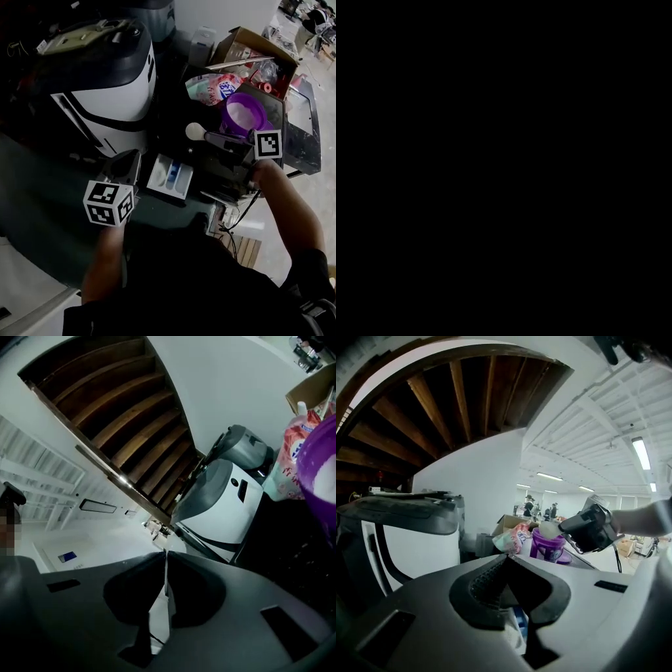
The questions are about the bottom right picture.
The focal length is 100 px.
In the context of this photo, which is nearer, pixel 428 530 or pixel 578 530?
pixel 578 530

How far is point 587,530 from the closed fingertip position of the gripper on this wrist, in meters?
0.218

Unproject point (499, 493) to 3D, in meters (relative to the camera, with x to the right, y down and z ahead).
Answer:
(-0.072, -0.172, 1.662)

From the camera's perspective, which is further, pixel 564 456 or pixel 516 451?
pixel 564 456

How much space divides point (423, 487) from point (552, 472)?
411.3 centimetres

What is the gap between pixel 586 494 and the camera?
4595 mm

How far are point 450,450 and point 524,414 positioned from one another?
1.306 metres

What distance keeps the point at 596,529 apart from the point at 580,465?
11.635 feet

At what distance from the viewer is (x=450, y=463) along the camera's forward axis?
138.4cm

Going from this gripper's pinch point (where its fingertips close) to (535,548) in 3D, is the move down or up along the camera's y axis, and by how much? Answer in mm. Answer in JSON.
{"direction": "down", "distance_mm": 150}

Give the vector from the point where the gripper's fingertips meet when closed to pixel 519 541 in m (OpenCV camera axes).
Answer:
(0.078, 0.161, 0.431)

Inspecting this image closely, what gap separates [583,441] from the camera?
1562 mm

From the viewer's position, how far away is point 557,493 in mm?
5745

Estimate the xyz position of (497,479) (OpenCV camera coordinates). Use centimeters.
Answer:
(-10.4, -41.0, 162.0)

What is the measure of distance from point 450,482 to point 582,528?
164.7 centimetres

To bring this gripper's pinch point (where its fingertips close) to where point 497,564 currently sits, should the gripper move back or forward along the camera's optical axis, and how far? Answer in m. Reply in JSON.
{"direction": "back", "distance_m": 0.020}

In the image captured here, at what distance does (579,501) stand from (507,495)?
517.7cm

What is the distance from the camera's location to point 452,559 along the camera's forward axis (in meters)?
0.398

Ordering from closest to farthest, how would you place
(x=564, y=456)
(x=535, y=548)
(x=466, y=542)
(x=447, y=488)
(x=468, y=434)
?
(x=535, y=548)
(x=468, y=434)
(x=447, y=488)
(x=466, y=542)
(x=564, y=456)

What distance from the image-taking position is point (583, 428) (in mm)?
1244

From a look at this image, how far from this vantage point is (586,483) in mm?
3975

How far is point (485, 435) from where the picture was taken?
1.379 m

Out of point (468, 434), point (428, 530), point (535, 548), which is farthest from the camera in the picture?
point (468, 434)

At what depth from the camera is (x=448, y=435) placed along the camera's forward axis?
3.424ft

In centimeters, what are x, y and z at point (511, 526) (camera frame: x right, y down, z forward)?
(9.1, 30.2, 129.4)

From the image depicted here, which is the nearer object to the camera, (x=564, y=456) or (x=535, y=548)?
(x=535, y=548)

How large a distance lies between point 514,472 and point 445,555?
1601 millimetres
